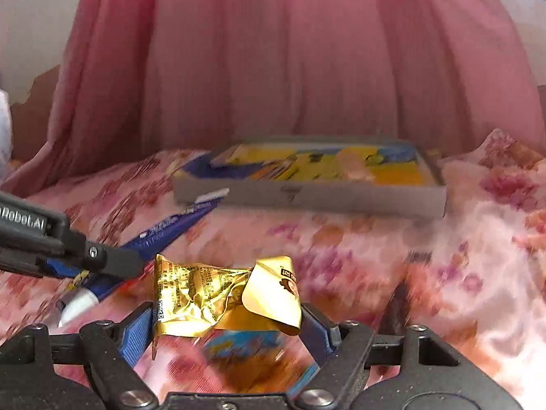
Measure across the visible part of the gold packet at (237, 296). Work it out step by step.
Real span ≈ 6.0 cm
Edge pixels: (156, 295), (298, 297)
Apparent span = √((298 − 156)² + (297 − 295)²) = 142 px
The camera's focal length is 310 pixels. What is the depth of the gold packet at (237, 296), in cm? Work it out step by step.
Distance = focal length × real span / apparent span = 310 × 6.0 / 142 = 13.1 cm
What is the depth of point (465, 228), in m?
0.27
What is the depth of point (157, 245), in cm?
20.7
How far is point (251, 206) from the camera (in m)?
0.37
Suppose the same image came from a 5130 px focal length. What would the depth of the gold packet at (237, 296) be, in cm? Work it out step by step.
Distance = focal length × real span / apparent span = 5130 × 6.0 / 142 = 216.8 cm
